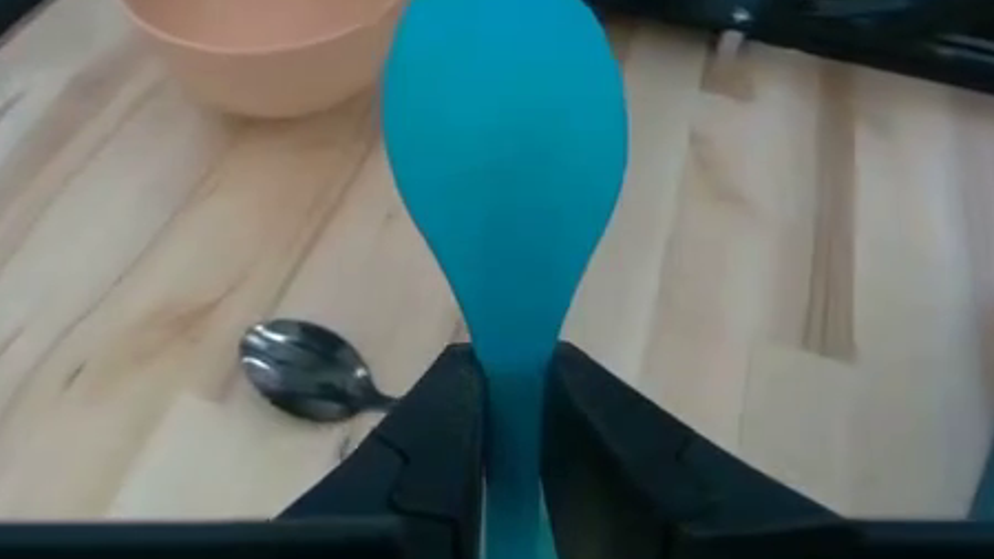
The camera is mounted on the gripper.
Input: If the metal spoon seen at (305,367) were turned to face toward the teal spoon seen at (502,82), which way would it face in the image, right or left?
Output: Right.
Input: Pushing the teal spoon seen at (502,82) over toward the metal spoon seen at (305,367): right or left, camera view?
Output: Left.
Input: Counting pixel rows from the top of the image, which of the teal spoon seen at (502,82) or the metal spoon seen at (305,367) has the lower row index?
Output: The teal spoon.
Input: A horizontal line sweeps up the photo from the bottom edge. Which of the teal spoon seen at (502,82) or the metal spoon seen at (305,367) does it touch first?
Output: The metal spoon.
